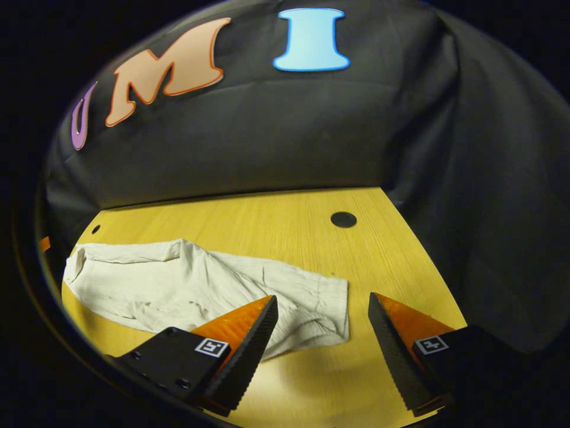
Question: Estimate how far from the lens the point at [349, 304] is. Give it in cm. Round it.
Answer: 21

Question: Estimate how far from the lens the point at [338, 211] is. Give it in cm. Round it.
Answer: 39

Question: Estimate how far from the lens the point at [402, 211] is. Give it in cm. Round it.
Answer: 48

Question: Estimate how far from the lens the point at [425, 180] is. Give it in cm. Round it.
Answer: 42

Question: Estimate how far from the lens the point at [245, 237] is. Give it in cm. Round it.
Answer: 36

